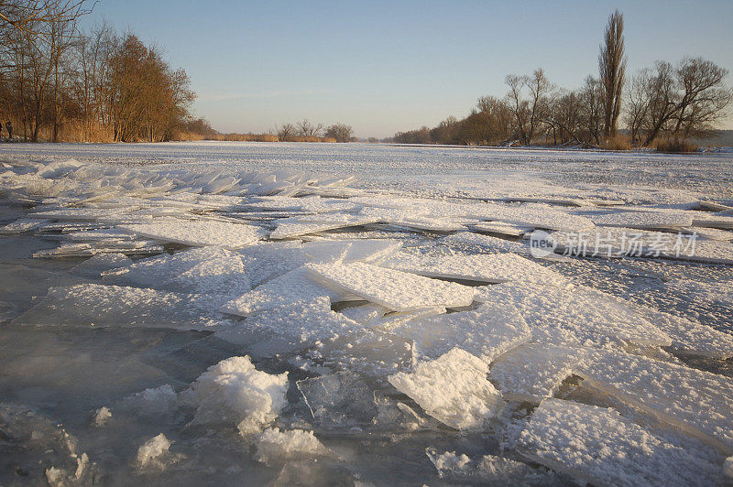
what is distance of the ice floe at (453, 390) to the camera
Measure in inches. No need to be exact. Somewhere near 57 in.
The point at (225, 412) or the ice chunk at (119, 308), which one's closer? That would be the point at (225, 412).
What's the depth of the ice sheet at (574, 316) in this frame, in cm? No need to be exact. That's 201 cm.
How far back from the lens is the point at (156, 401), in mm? The depth is 1415 mm.
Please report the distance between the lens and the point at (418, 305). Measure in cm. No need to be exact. The depth is 198 cm.
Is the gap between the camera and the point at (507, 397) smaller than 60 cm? no
